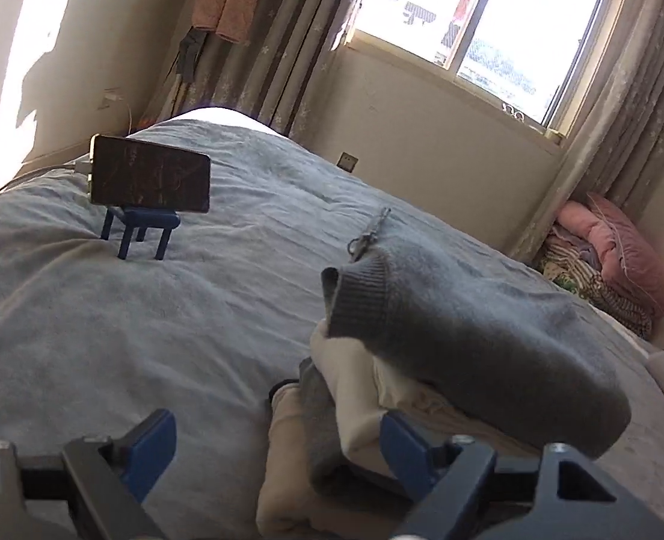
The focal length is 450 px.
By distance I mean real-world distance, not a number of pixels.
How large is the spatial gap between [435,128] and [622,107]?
105.8 centimetres

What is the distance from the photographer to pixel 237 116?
1.192 meters

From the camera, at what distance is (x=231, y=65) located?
195.1 cm

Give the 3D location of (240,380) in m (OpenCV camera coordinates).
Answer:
(-0.077, 0.093, 0.367)

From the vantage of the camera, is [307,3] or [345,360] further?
[307,3]

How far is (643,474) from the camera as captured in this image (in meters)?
0.545

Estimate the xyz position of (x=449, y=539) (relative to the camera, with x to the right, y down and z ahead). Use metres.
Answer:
(0.021, 0.043, 0.062)

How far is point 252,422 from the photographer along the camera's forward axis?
33.2cm

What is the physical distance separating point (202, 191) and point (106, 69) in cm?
145.3

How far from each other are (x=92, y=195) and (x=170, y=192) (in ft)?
0.321

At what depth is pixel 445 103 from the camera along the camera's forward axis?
2116mm

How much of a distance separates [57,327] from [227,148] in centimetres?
71.8

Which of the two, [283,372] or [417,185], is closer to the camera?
[283,372]

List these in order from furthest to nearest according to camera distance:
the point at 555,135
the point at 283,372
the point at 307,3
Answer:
the point at 555,135, the point at 307,3, the point at 283,372

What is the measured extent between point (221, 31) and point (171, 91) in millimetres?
396

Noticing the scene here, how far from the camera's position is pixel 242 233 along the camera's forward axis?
2.049 feet

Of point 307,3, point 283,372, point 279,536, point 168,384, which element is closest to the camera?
point 279,536

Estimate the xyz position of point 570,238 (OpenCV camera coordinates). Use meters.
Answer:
(1.181, -0.177, 1.996)

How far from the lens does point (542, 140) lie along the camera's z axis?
214.0 centimetres

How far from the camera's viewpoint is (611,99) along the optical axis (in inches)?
73.97

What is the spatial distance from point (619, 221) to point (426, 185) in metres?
1.010

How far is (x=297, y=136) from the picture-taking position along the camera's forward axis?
2089mm

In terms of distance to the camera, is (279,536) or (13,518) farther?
(279,536)
